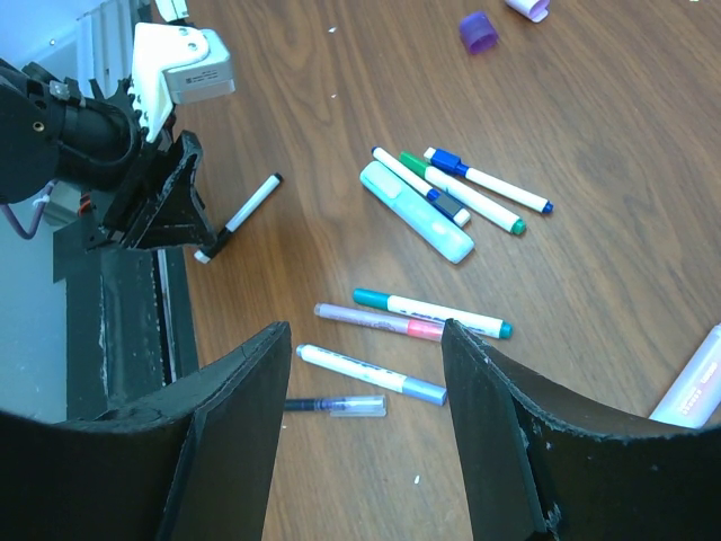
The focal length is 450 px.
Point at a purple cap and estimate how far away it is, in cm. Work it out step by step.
Pixel: (479, 36)
Edge pixels: (462, 40), (490, 25)
Apparent size = sqrt((490 - 462)^2 + (40 - 25)^2) = 32 px
Real size ≈ 2.7 cm
Distance from the camera = focal length * real size / apparent size = 450 * 2.7 / 32 = 38.0 cm
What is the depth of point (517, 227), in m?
0.328
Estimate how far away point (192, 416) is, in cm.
7.2
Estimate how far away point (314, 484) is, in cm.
32.9
